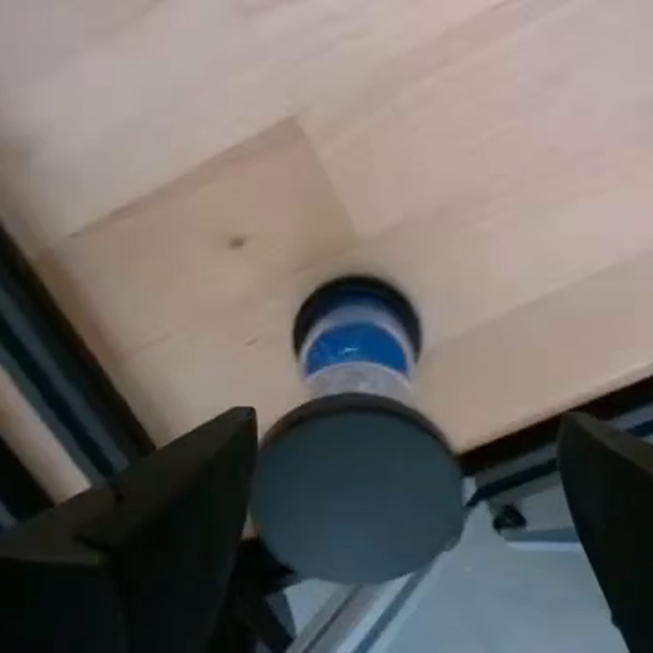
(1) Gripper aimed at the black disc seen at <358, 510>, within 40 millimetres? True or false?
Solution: True.
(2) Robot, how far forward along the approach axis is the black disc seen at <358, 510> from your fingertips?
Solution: 0.009 metres.
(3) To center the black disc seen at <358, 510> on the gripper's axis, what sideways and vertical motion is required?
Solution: 0.008 metres to the left, 0.024 metres down.
